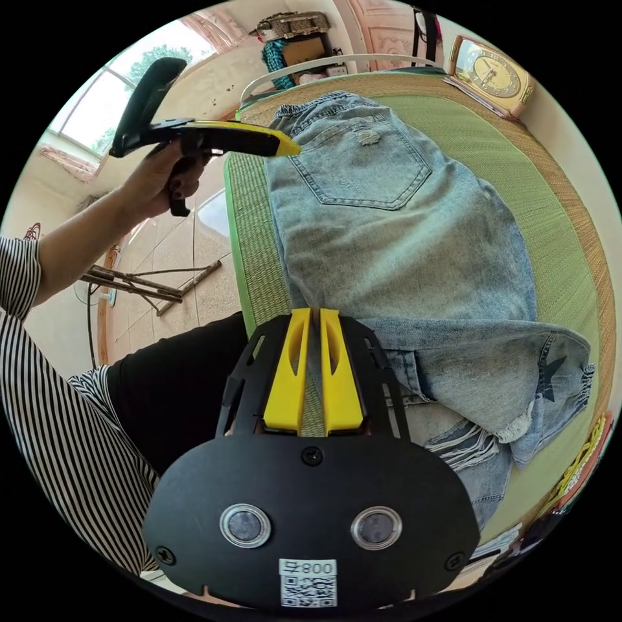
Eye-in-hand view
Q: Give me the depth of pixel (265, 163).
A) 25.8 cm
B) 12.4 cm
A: A
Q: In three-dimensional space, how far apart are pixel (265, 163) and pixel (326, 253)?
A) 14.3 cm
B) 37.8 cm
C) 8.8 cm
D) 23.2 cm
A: D
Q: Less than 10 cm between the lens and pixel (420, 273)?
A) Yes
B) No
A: B
